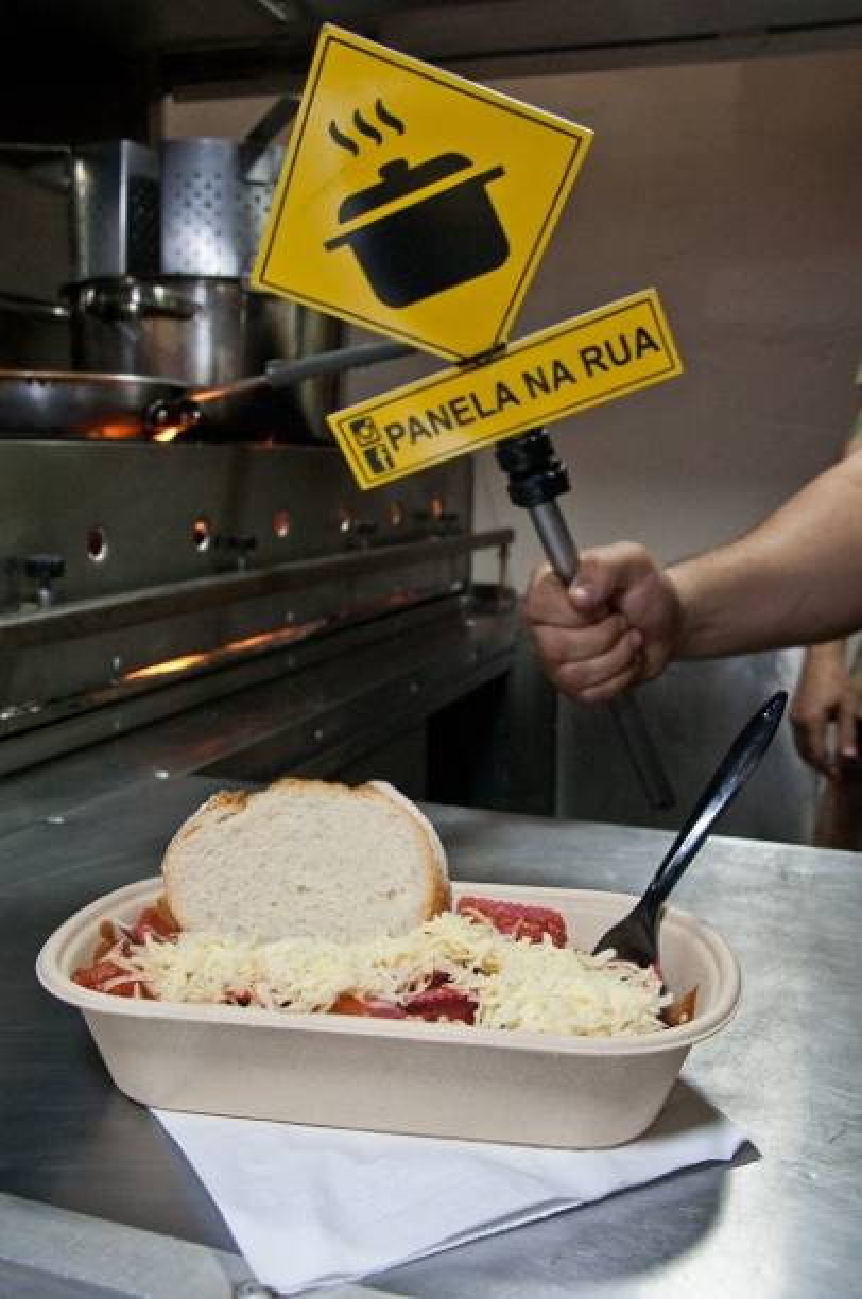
Prompt: Okay, and how long is the slice of bread? No need to be exact. Reply in plain English.
Response: Around 105 millimetres, longest side.

Prompt: How long is the molded pulp container at its longest point? No need to be exact. Reply in plain English.
Response: Probably 222 millimetres.

Prompt: how long is the shredded cheese
No need to be exact. Reply in plain English.
Response: Around 191 millimetres long.

Prompt: Distance of the slice of bread from the lens? No need to be exact. Reply in plain English.
Response: Estimated at 758 millimetres.

